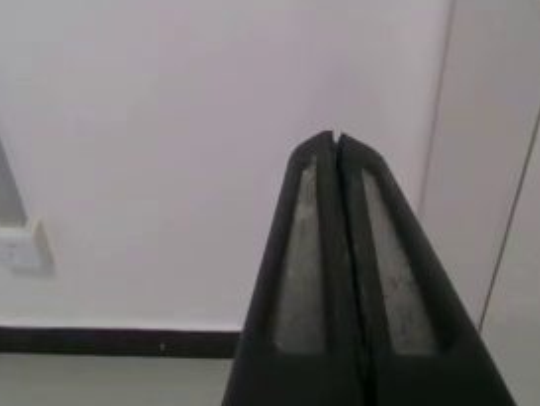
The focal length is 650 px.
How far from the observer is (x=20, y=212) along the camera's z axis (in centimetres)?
97.6

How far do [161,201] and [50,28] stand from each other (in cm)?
28.9

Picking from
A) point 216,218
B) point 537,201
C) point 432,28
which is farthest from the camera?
point 216,218

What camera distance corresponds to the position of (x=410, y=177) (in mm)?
892

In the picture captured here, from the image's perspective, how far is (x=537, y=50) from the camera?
472 millimetres

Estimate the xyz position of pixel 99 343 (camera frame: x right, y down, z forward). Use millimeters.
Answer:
(-300, 248, 1169)

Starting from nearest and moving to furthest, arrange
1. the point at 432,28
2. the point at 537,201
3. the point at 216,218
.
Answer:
the point at 537,201 < the point at 432,28 < the point at 216,218

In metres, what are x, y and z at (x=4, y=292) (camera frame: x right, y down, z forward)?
(-0.444, 0.149, 1.107)

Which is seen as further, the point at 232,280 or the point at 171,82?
the point at 232,280

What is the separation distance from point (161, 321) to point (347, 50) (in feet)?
1.962

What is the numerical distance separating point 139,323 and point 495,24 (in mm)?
803

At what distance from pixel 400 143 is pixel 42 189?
0.514 m

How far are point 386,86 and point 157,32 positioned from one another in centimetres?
29.0

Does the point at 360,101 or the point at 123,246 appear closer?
the point at 360,101

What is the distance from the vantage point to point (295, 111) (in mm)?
846

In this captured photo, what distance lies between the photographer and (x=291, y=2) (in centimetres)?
75.0

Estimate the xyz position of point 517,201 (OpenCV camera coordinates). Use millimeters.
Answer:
(204, -2, 534)

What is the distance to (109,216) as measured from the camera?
98.2cm

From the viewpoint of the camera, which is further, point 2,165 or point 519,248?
point 2,165

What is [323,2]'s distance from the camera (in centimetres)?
74.8

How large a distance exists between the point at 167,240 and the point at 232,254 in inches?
4.05

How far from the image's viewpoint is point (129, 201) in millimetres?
959

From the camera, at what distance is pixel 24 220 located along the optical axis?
38.96 inches
